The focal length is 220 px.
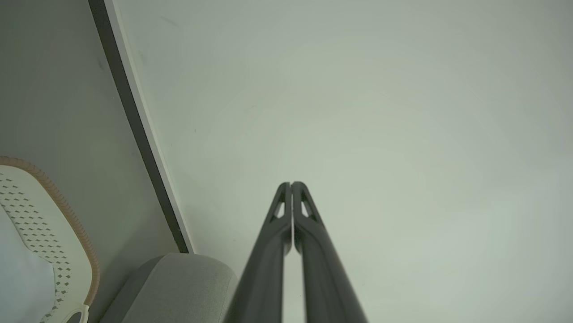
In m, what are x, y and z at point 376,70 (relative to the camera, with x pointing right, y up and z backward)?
(0.232, 0.261, -0.561)

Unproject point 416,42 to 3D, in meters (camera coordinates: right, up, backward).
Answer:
(0.317, 0.314, -0.523)

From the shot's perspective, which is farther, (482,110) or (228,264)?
(228,264)

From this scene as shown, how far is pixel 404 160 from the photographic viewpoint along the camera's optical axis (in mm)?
693

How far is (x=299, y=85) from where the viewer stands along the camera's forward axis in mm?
589

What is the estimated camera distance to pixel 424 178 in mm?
721

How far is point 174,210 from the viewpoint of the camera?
32.38 inches

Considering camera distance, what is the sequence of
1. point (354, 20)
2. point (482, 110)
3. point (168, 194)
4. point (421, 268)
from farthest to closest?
1. point (421, 268)
2. point (168, 194)
3. point (482, 110)
4. point (354, 20)

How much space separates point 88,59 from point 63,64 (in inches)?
2.75

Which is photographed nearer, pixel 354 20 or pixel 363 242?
pixel 354 20

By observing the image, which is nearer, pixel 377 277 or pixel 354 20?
pixel 354 20

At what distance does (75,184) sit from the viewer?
0.493 metres

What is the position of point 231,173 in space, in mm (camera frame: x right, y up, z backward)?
(-190, -8, -744)

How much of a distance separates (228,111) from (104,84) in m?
0.327

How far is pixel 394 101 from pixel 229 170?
54.5 centimetres

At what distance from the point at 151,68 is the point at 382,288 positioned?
1278mm

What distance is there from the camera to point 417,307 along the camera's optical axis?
44.58 inches

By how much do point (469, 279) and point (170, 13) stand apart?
1530mm

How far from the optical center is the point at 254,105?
622 mm

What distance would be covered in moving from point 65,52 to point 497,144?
1161mm

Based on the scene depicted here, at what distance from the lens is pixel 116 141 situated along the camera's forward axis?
61.2cm

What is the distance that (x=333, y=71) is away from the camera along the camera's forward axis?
568 millimetres

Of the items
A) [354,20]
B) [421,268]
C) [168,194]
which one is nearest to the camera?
[354,20]
